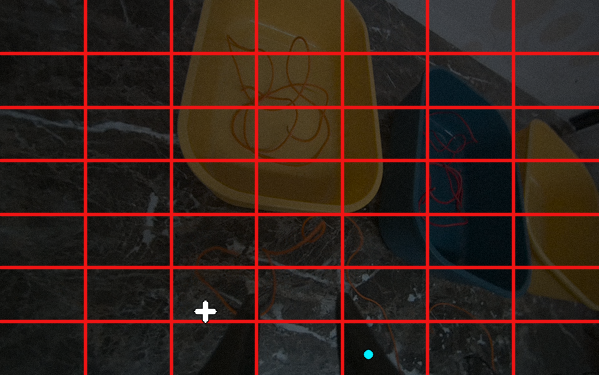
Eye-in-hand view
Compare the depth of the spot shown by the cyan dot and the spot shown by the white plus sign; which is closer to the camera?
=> The spot shown by the cyan dot
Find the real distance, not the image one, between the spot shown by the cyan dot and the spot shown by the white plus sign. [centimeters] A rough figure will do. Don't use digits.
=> Fifteen centimetres
